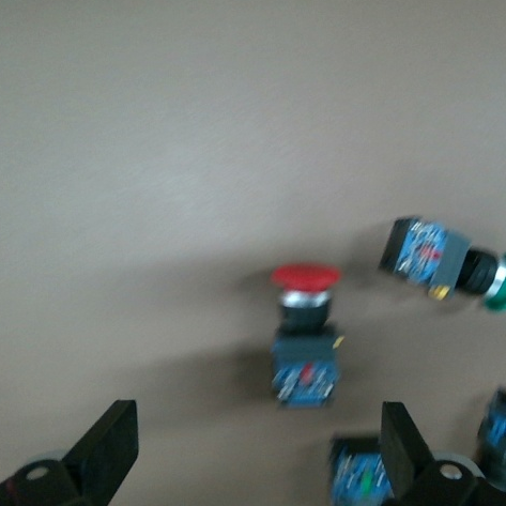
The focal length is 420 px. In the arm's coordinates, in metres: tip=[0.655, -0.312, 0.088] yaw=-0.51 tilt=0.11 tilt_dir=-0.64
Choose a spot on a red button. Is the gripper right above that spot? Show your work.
Red button: at (299, 276)
Where the gripper would land: (254, 338)
Gap right in the picture: about 0.026 m
Gap up in the picture: about 0.041 m
Picture right, in the arm's axes = (cos(yaw), sin(yaw)) = (cos(-0.51), sin(-0.51)) = (0.873, -0.488)
Picture up, in the arm's axes = (-sin(yaw), cos(yaw)) = (0.488, 0.873)
Move = gap right * picture right + gap up * picture up = 0.026 * (0.873, -0.488) + 0.041 * (0.488, 0.873) = (0.043, 0.023) m
Goal = tip + move = (0.655, -0.312) + (0.043, 0.023) = (0.698, -0.289) m
Length of the move = sqrt(0.043^2 + 0.023^2) = 0.049 m
Lined up (within 0.02 m)? 0.049 >= 0.02, so no
